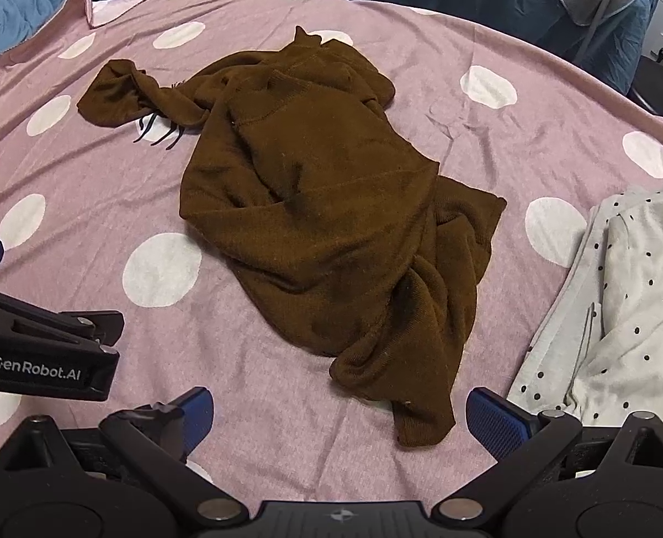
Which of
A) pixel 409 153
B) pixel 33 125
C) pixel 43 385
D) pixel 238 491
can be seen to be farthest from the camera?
pixel 33 125

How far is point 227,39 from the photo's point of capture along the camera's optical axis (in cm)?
45.6

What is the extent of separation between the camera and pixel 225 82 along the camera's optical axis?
0.39m

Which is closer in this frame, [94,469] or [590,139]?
[94,469]

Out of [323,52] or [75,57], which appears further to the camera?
[75,57]

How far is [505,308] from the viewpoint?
0.30m

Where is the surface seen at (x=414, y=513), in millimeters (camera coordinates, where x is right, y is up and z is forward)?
(12, -37, 54)

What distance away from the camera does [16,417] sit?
0.26 metres

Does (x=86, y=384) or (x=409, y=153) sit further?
(x=409, y=153)

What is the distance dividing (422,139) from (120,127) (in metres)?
0.32

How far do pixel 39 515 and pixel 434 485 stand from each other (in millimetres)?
253

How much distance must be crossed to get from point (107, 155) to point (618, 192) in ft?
1.71

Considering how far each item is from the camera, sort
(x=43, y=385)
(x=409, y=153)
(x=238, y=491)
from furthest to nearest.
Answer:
(x=409, y=153), (x=238, y=491), (x=43, y=385)

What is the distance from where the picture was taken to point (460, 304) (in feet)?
0.92

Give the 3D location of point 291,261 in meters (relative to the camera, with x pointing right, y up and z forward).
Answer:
(-0.028, 0.005, 0.288)

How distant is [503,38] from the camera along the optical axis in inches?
16.83

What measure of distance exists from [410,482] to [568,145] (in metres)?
0.35

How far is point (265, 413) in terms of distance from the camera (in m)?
0.27

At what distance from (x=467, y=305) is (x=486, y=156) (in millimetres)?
162

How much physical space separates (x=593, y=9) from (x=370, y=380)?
0.83 meters

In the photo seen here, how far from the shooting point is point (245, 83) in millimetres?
354

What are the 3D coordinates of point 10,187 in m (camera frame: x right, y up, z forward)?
(-0.365, 0.099, 0.358)

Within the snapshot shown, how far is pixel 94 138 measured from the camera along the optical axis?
0.38 metres
